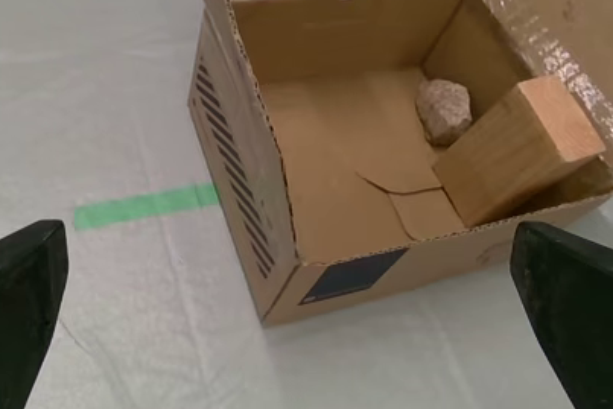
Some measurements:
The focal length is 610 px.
Prompt: What translation vector, in cm, points from the camera to the rock? Axes: x forward, y left, z up.
Response: 50.5, -17.6, 4.2

